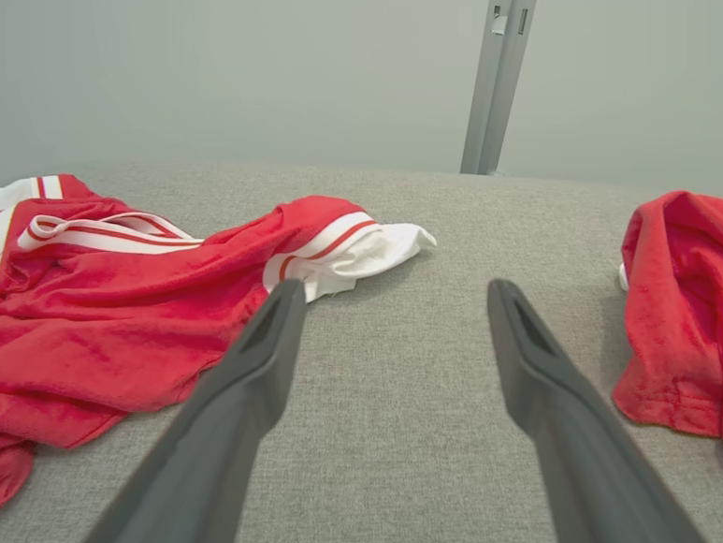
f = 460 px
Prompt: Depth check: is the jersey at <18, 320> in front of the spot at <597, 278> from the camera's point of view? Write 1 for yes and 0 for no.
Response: 1

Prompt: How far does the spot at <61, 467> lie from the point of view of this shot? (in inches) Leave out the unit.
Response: 7.5

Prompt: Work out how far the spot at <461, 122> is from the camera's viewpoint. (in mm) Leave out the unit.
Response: 730

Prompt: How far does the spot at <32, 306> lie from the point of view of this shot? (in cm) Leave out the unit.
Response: 22.7

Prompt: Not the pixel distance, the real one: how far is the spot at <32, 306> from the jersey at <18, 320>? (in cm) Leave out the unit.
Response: 1.5

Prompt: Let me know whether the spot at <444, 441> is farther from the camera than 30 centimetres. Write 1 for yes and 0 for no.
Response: 0

